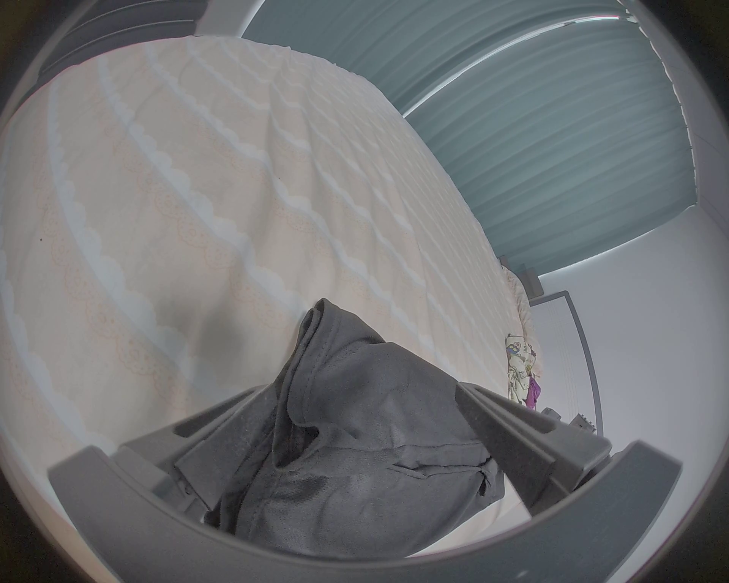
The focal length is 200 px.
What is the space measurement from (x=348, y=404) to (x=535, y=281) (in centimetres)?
219.4

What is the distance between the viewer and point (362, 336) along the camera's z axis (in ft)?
0.514

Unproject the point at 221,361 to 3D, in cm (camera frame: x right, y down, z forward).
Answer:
(-8.5, 4.2, 9.8)

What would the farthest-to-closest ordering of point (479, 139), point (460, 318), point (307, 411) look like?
point (479, 139) → point (460, 318) → point (307, 411)

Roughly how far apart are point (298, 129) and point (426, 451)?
0.417m

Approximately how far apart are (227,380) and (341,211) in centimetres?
19.7

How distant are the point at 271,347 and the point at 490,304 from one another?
706mm

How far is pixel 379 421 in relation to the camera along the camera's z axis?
0.493ft

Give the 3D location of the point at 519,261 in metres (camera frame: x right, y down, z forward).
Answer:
(1.518, -0.294, 1.600)

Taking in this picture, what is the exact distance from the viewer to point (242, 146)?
14.6cm

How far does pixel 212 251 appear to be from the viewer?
11.2cm

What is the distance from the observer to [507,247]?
1.547 metres

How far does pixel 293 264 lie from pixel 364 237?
0.348 feet

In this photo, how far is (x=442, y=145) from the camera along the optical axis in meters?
1.146

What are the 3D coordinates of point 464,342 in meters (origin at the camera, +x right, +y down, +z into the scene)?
(0.195, 0.100, 0.351)

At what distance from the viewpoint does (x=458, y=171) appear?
4.064 ft

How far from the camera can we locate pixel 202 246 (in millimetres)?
107

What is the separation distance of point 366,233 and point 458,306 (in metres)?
0.258

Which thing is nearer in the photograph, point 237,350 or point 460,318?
point 237,350

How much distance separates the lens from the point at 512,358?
0.603m

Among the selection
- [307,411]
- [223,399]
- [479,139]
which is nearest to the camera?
[223,399]

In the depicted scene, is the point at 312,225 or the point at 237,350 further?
the point at 312,225

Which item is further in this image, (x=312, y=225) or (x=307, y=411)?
(x=312, y=225)
